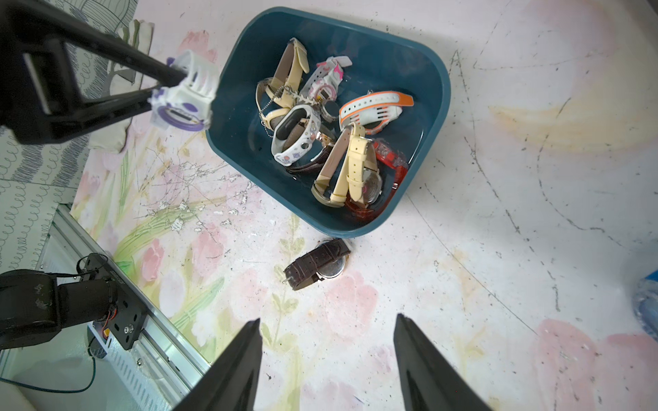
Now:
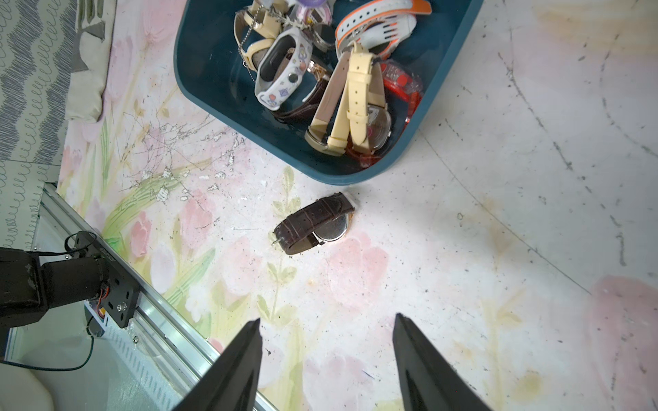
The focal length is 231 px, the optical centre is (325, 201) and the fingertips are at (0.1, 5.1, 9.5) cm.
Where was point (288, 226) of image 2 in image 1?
[296, 267]
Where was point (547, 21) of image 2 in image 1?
[499, 118]
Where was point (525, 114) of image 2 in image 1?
[485, 186]
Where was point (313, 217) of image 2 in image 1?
[317, 260]
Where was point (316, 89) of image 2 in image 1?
[322, 153]
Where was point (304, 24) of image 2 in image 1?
[315, 101]
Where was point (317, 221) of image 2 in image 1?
[320, 263]
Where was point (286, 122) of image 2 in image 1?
[295, 173]
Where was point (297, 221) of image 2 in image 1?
[304, 263]
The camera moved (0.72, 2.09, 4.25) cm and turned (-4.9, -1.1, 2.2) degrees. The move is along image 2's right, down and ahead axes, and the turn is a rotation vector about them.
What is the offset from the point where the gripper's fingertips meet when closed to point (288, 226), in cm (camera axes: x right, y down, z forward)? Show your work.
Match in image 1: (296, 267)
Lens distortion: small, but non-square pixels can throw off triangulation
Depth by eye ≈ 16.9 cm
Right of the camera = (x − centre x) × depth / focal length = (288 − 325) × 16.9 / 231 = -2.7 cm
Down from the camera = (y − centre y) × depth / focal length = (226 − 201) × 16.9 / 231 = 1.8 cm
Offset = (right, down, depth) − fingertips = (-2.7, 1.8, 16.9) − (0.1, 5.1, 9.5) = (-2.8, -3.3, 7.4) cm
Between the fingers? no
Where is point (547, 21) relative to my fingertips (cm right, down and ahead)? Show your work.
Match in image 1: (499, 118)
Lens distortion: small
Corrected for the turn = (499, 118) rotated by (4.9, 1.1, -2.2) degrees = (509, 86)
Parallax in y = 86 − 21 = 65 px
Pixels from centre = 86 − 201 = -115 px
Depth = (focal length × move down − pixels from centre × move ahead) / parallax = (231 × 2.09 − (-115) × 4.25) / 65 = (482.79 − (-488.75)) / 65 = 971.54 / 65 = 14.9 cm
Right of the camera ≈ 14.4 cm
Down from the camera ≈ -10.9 cm
Offset = (right, down, depth) − fingertips = (14.4, -10.9, 14.9) − (0.1, 5.1, 9.5) = (14.3, -16.0, 5.4) cm
Between the fingers? no
